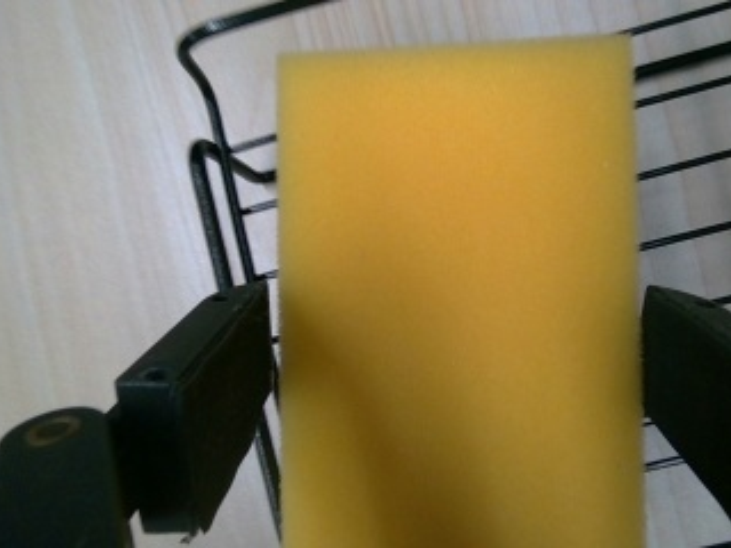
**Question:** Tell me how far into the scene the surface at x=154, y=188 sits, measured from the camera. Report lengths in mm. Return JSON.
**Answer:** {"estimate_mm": 177}

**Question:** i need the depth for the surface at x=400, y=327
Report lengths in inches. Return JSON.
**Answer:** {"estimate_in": 3.0}

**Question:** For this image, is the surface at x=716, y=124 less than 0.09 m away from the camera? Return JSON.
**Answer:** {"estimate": false}

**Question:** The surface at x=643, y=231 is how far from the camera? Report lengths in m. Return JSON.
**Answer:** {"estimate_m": 0.149}

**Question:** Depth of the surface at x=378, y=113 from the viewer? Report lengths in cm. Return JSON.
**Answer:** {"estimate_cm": 9.7}

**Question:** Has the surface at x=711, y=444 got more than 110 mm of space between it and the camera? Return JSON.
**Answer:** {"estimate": false}

